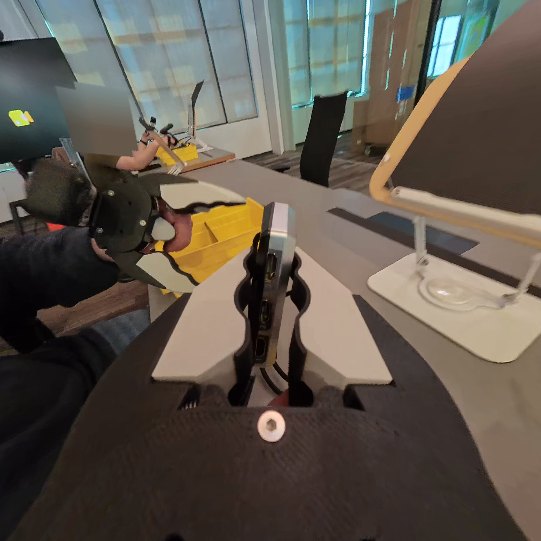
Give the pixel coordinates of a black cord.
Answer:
(268, 380)

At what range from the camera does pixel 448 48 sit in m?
3.782

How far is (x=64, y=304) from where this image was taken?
0.378 meters

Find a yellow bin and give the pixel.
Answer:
(222,240)

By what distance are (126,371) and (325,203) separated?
0.831 m

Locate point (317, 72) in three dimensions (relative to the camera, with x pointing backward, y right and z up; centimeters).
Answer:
(-483.9, 100.6, 422.6)

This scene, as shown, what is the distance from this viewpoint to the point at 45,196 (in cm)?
15.4

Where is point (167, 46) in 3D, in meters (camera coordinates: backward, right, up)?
(-3.808, -1.728, 3.756)

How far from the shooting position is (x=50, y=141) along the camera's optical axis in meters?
2.643

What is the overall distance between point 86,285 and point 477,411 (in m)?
0.547

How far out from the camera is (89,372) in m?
0.345

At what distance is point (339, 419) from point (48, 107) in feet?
12.935

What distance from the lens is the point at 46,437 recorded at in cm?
23.7

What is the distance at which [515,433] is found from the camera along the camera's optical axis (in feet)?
0.787

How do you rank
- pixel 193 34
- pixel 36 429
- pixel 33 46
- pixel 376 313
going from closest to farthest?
pixel 376 313 → pixel 36 429 → pixel 33 46 → pixel 193 34

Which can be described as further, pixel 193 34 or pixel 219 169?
pixel 193 34

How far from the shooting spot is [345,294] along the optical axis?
0.306 ft

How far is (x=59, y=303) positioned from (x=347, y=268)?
0.535 meters

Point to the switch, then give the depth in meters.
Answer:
[273, 263], 0.107 meters

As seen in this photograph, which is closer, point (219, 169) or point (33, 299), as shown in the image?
point (33, 299)
